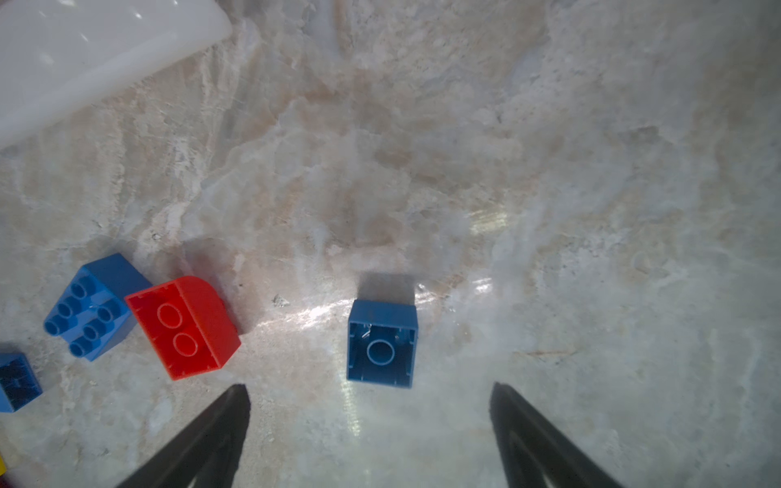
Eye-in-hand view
Prompt: fingertips to the left of the red curved lego at (180, 312)? True or false?
Response: False.

Prompt: Which lateral side of the fingertips, as seen in the photo, is the blue brick at (88, 317) on?
Response: Left.

